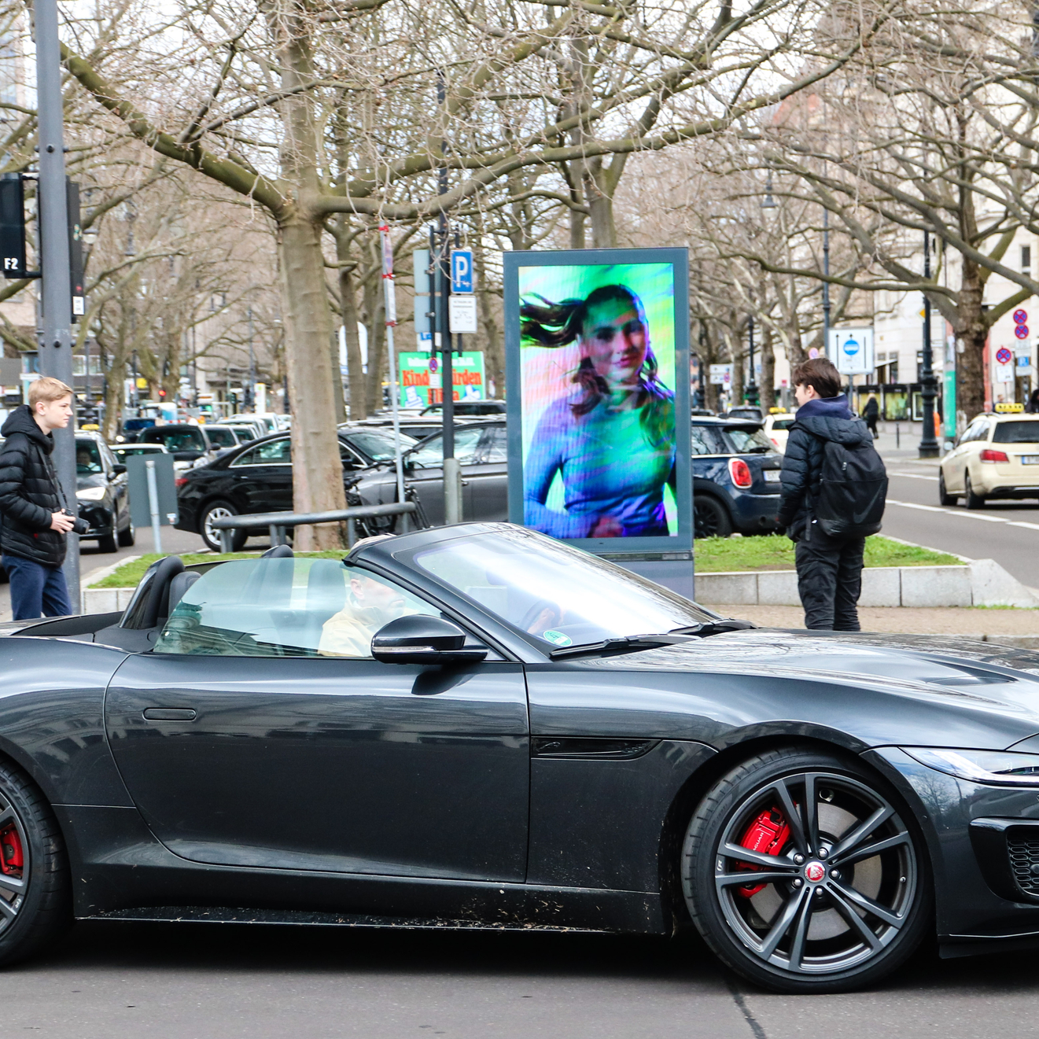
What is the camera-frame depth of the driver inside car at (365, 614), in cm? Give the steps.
Edges: (370, 574), (326, 655)
Physical size across the view ≈ 26.4 cm
Apparent size = √((370 - 326)² + (655 - 574)²) = 92 px
Focal length ≈ 2340 px
Depth = focal length × physical size / apparent size = 2340 × 26.4 / 92 = 671.5 cm
